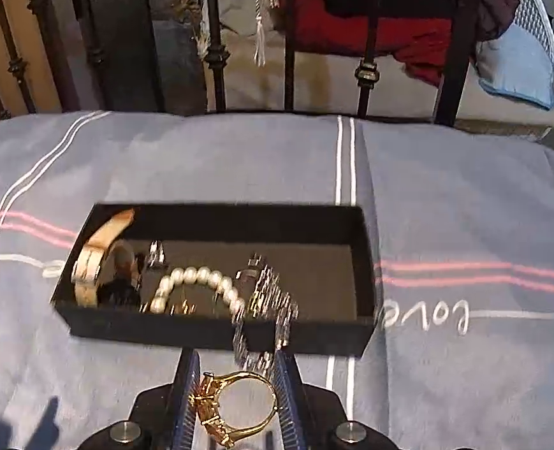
Operator: how far away is the point at (x=496, y=267) from the camera in this shot
I need it in cm.
Robot: 26.9
Operator: Camera distance of the point at (x=87, y=259) (cm)?
Robot: 21.8
Operator: In terms of distance to the camera, which is greater: the point at (x=427, y=341) or the point at (x=73, y=431)?
Robot: point at (x=427, y=341)
Operator: Estimate depth: the point at (x=342, y=79). I need it in cm.
Robot: 97.5
Operator: Please compute the straight-line distance between the point at (x=342, y=79) and the point at (x=496, y=267). I need it in cm.
Robot: 81.6
Operator: depth of the point at (x=453, y=285)
I need it in cm.
Robot: 26.1
